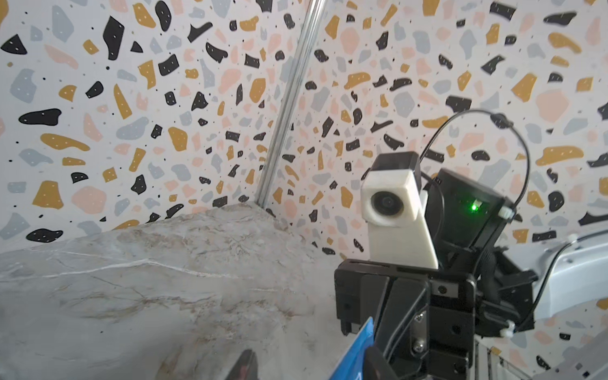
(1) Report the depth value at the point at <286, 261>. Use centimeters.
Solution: 68.3
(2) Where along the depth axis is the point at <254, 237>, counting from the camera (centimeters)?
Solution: 73.3
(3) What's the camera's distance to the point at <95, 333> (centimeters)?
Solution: 37.6
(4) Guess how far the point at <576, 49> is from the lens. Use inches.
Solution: 22.0
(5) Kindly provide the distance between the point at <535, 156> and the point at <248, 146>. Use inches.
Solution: 28.1
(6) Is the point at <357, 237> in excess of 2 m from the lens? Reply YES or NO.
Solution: NO
